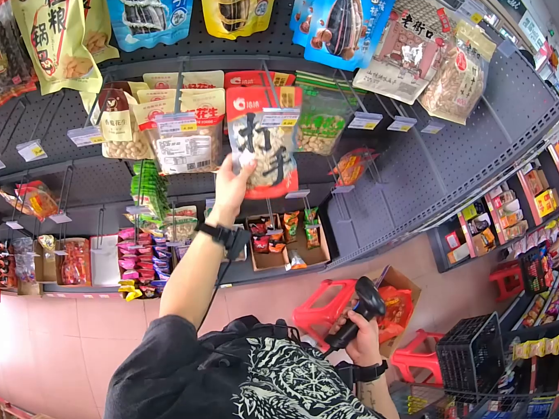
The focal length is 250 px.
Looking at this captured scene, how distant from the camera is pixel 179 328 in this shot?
1.114 feet

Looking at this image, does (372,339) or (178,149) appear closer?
(372,339)

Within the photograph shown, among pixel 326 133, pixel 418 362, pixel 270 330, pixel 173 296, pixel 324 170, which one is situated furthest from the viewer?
pixel 418 362

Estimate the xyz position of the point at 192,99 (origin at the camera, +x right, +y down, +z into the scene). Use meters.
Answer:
(-0.156, -0.197, 0.402)

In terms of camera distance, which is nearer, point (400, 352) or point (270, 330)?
point (270, 330)

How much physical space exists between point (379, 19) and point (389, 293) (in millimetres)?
956

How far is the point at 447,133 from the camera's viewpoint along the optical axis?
2.140 feet

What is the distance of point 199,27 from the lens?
38.0cm

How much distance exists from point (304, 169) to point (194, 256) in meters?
0.662

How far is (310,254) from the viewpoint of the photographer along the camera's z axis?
4.944 ft

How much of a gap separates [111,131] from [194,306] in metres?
0.412

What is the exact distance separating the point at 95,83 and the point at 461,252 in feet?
7.966

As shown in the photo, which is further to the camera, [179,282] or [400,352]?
[400,352]

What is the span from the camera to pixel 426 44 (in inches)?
13.67

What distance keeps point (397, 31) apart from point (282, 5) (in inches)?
8.93

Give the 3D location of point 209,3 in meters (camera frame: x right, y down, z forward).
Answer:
(-0.104, -0.315, 0.277)

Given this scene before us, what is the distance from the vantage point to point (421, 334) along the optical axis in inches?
60.57

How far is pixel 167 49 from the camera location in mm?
401

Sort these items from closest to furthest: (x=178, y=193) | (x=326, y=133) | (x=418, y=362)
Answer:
(x=326, y=133) < (x=178, y=193) < (x=418, y=362)

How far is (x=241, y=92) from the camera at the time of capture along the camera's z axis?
44.1 cm

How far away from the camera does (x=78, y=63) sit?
23.9 cm

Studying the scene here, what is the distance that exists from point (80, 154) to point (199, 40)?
1.645 feet

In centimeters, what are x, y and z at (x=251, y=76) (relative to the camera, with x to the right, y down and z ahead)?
(-5.9, -29.2, 49.4)
